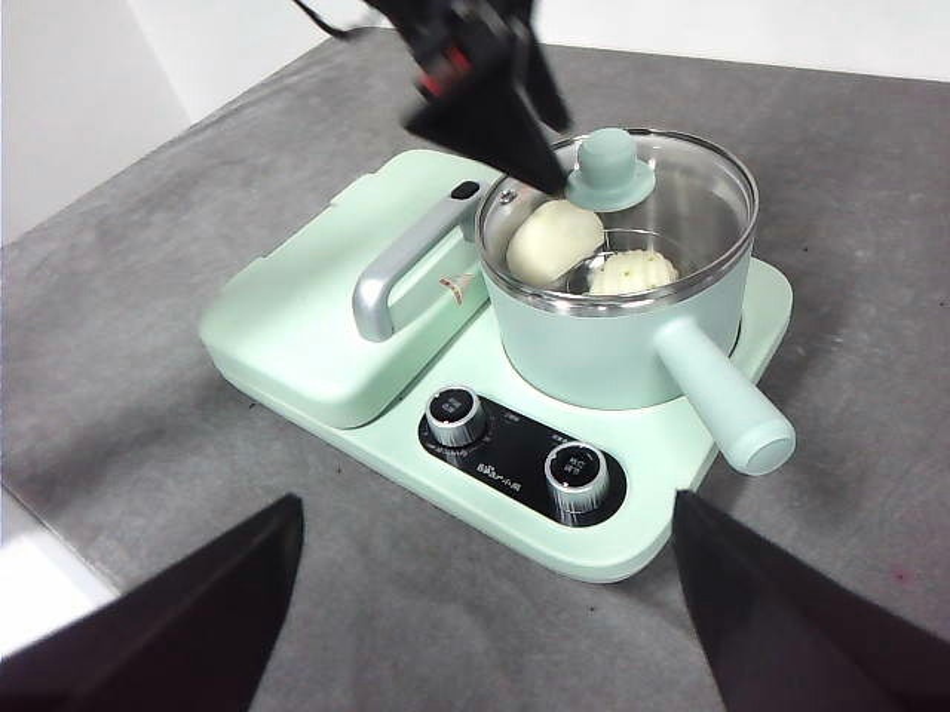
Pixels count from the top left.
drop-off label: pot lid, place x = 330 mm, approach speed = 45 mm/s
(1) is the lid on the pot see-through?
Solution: yes, it's clear glass
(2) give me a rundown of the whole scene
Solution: A mint-green countertop cooker sits on a dark grey surface, with a lidded pot on one side and a closed cover with a silver handle on the other. Two pale bun-like items are visible through the pot's glass lid, and two knobs sit on a black panel at the front. A blurry dark gripper reaches in from the top, and two more blurry dark shapes are at the bottom corners.
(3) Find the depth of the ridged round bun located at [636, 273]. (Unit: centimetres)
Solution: 37.7 cm
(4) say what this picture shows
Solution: A dark gripper reaching toward the lid knob of a mint-green pot on a matching two-part cooker.
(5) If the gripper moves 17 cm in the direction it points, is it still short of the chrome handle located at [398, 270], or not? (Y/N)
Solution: Y
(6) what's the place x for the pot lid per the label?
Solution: 330 mm
